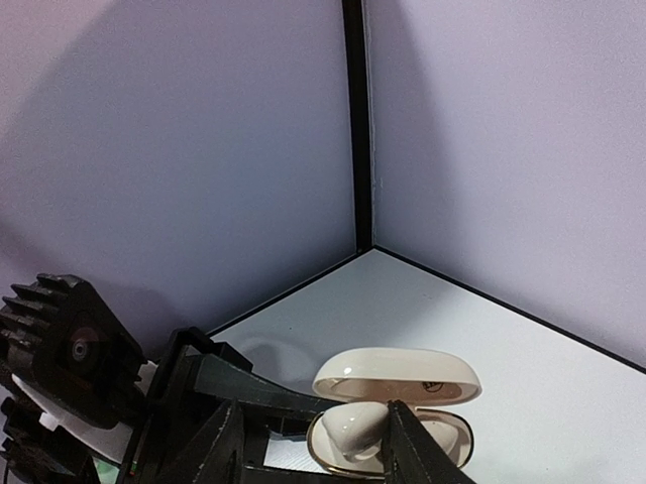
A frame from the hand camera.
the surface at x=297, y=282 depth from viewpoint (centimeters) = 78.2
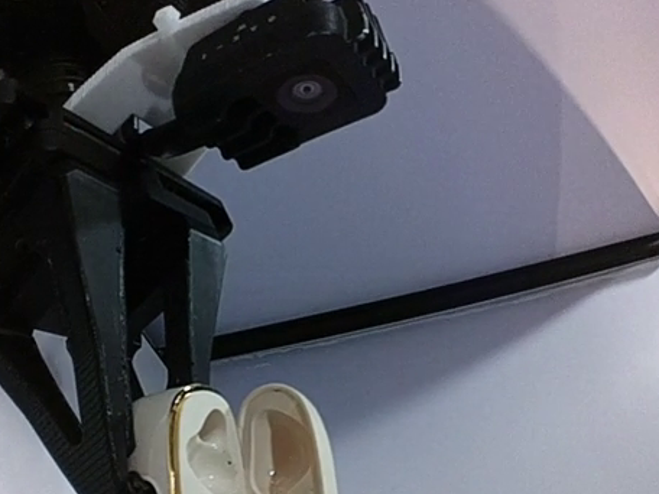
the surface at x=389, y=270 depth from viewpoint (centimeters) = 77.0
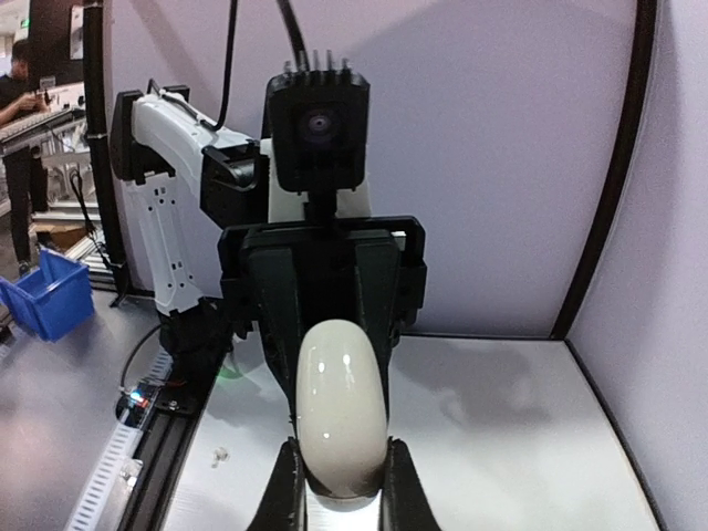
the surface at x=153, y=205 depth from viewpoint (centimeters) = 44.6
